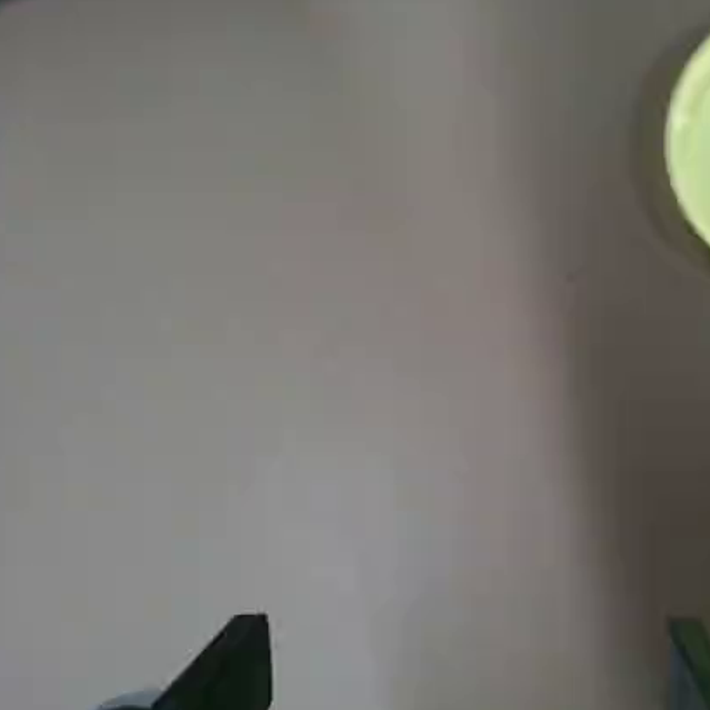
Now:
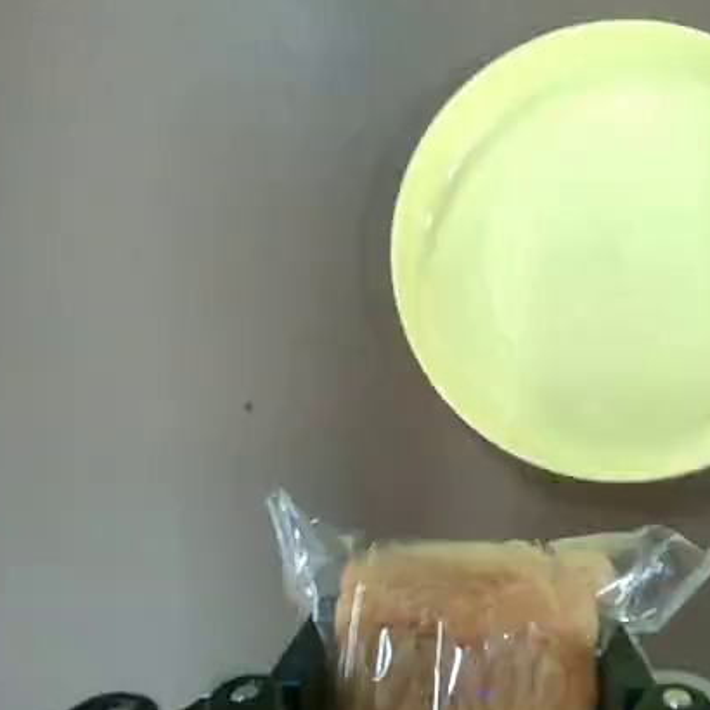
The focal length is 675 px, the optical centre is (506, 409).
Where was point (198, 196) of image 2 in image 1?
[516, 141]
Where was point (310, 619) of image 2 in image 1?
on the gripper
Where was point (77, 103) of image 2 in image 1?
[421, 86]
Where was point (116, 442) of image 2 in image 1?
[485, 311]
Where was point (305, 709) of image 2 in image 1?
on the gripper
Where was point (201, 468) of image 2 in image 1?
[546, 320]
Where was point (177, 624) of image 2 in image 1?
[543, 422]
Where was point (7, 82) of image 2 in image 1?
[369, 78]
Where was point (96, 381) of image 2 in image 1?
[464, 273]
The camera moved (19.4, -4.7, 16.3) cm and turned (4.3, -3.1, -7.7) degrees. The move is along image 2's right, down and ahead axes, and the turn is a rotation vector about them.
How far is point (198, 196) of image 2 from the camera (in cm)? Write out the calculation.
Match in image 1: (516, 141)
Lens distortion: small
With the camera's turn undone = (516, 141) rotated by (-4.3, 3.1, 7.7) degrees = (583, 203)
Parallax in x = 583 − 198 = 385 px
Pixels from centre = 583 − 506 = 77 px
Depth = (focal length × move right − pixels from centre × move ahead) / parallax = (675 × 19.4 − 77 × 16.3) / 385 = (13095 − 1255.1) / 385 = 11839.9 / 385 = 30.8 cm
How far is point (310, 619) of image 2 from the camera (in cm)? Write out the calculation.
Match in image 1: it moves with the camera, so can't triangulate
Estimated depth ≈ 13.9 cm
